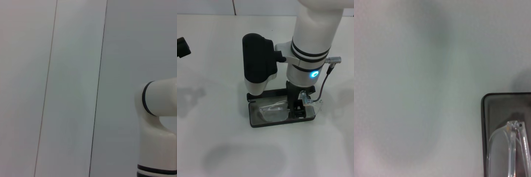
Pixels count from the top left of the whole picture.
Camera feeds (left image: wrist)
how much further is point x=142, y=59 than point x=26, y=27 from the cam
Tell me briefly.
About 345 mm.

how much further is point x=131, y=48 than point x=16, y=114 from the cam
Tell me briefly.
About 410 mm.

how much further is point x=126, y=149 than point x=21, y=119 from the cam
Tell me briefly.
About 314 mm.

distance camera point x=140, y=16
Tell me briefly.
Its depth is about 1072 mm.

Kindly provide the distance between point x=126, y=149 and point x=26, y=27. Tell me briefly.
Estimated: 639 mm.

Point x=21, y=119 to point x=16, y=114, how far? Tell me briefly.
It's about 25 mm.

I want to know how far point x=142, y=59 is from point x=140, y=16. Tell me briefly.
Best guess: 213 mm.

